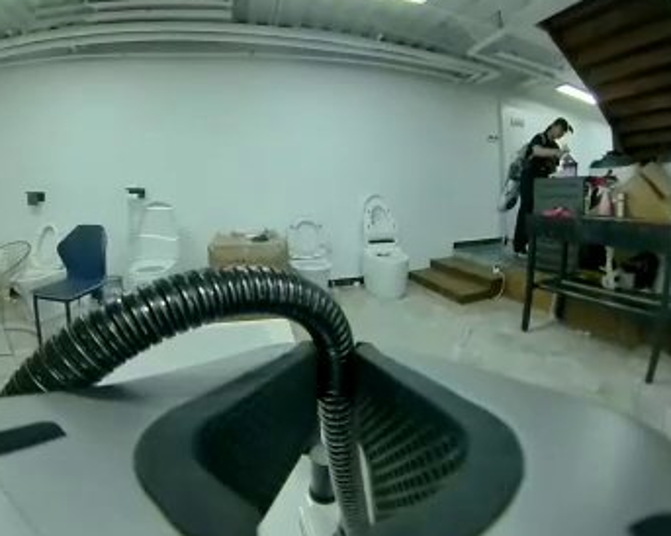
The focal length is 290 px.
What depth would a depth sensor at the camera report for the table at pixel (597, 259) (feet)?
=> 6.1
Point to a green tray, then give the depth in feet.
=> green tray not found
